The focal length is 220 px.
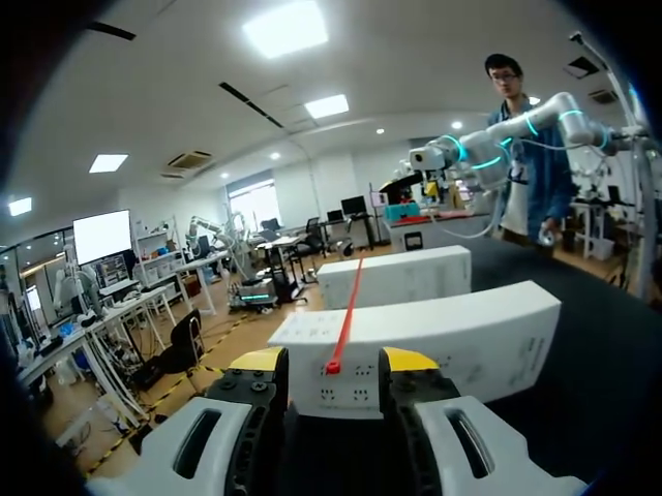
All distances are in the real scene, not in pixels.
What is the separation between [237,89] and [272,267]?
220.9 cm

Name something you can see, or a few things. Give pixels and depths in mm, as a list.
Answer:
- tape (344,333): 171 mm

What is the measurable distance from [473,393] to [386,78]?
3.182m

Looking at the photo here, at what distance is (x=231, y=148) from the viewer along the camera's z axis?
3372 millimetres

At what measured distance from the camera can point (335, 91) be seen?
2.367 metres

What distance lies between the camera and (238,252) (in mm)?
2721

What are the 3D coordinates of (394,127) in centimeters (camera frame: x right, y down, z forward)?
(122.1, -268.1, 390.7)

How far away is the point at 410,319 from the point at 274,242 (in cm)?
244.1

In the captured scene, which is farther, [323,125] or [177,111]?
[323,125]

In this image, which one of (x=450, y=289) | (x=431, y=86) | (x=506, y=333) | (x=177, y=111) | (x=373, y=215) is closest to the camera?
(x=506, y=333)

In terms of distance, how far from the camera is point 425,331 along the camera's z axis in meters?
0.152

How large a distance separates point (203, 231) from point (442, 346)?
6043 millimetres

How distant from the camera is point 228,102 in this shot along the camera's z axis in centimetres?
193.2

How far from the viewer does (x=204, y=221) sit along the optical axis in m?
2.297

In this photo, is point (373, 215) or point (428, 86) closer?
point (428, 86)

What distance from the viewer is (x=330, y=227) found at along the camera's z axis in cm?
536.4

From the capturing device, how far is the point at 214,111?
199.0 centimetres

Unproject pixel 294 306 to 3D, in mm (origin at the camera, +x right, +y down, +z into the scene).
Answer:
(-500, 608, 2543)
